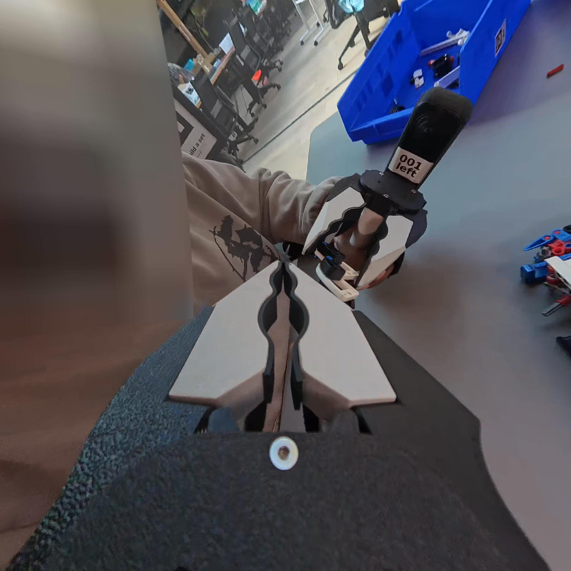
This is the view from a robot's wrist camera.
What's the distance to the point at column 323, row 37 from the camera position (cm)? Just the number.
355.4
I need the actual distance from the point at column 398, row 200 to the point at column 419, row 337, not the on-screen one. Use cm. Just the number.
15.4
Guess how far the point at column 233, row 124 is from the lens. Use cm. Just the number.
329.9
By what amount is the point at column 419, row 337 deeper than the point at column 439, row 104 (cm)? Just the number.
7.8
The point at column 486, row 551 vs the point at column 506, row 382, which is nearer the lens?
point at column 486, row 551
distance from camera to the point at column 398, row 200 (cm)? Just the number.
24.5
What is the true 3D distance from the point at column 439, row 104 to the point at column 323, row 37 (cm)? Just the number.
488.8
